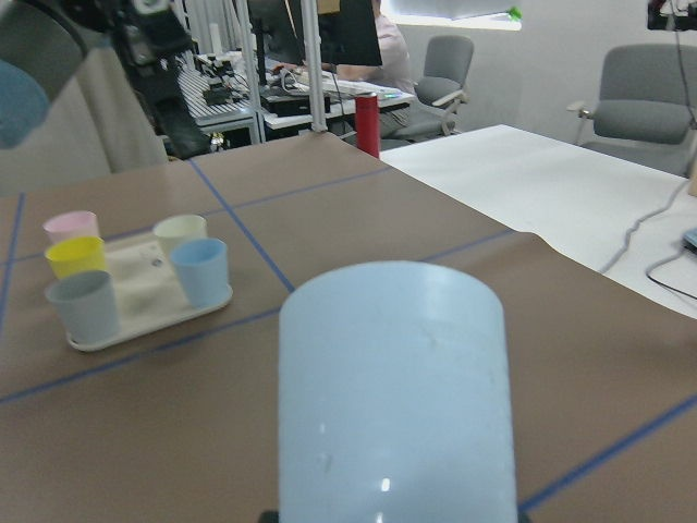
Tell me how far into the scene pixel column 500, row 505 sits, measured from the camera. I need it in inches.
Roughly 4.4 inches.
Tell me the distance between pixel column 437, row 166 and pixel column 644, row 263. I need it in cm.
Around 66.3 centimeters.
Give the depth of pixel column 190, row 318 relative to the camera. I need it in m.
Its depth is about 0.709 meters.
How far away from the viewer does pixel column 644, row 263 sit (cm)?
94.8 centimeters from the camera.
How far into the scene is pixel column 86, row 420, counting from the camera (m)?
Roughly 0.555 meters.
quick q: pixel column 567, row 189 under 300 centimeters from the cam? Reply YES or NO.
YES
